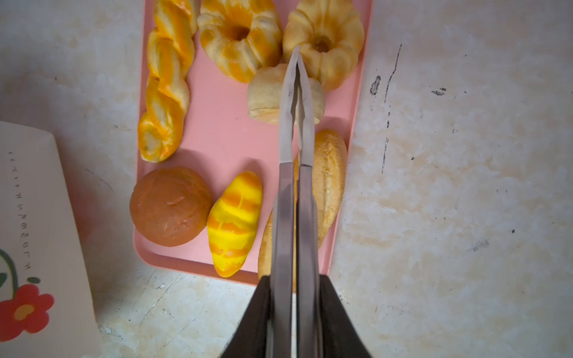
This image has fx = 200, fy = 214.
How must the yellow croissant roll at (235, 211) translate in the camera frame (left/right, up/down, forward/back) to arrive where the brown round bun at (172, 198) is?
left: 0.070 m, then up: 0.016 m, then back: 0.007 m

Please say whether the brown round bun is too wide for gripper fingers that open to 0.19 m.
no

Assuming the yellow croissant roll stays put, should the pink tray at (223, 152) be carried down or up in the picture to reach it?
down

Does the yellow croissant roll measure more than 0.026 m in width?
yes

